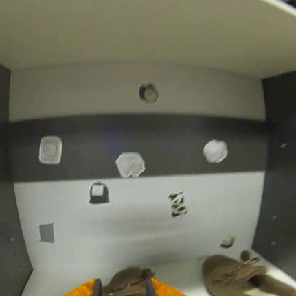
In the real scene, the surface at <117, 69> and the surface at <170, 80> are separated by 0.094 m, point to point.
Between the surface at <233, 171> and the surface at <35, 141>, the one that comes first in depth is the surface at <35, 141>.
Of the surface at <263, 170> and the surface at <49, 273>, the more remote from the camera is the surface at <263, 170>.
